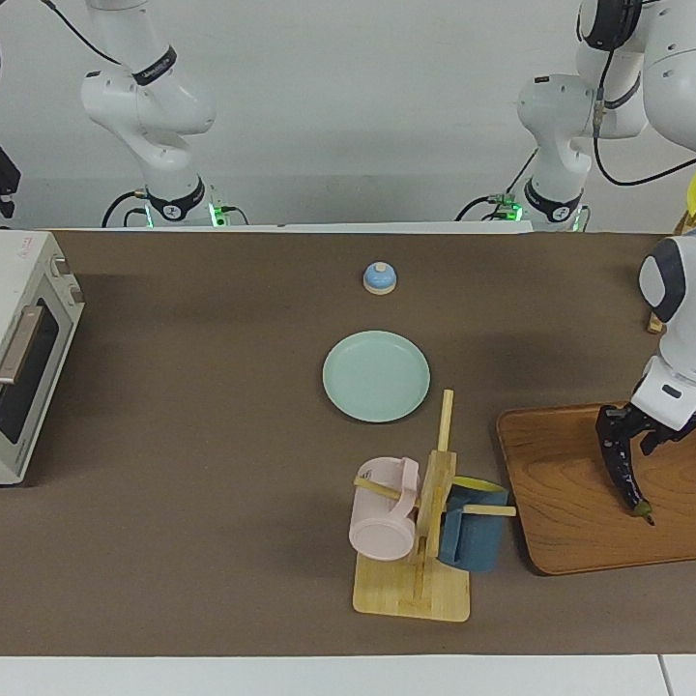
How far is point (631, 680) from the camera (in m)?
0.772
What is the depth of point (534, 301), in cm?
114.7
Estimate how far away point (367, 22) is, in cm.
149.9
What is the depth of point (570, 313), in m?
1.127
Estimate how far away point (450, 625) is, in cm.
80.6
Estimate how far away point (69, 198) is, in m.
1.909
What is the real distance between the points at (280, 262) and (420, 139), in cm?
80.8
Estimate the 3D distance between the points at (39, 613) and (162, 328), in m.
0.497
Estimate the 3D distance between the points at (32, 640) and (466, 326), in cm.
82.8
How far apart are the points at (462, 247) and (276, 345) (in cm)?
44.1
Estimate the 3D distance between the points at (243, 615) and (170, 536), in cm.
16.1
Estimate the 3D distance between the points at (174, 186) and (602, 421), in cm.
93.7
